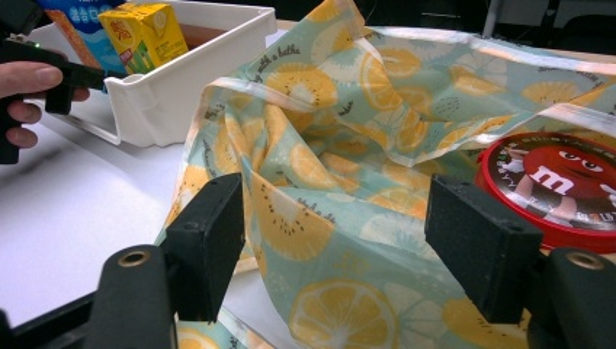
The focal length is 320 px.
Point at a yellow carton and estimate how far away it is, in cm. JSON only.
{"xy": [140, 25], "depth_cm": 28.2}
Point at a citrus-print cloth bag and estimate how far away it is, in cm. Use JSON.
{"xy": [365, 108], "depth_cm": 20.1}
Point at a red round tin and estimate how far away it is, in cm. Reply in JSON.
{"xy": [548, 170], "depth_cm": 13.6}
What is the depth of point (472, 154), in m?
0.213
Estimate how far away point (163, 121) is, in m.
0.293
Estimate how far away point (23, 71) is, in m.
0.252
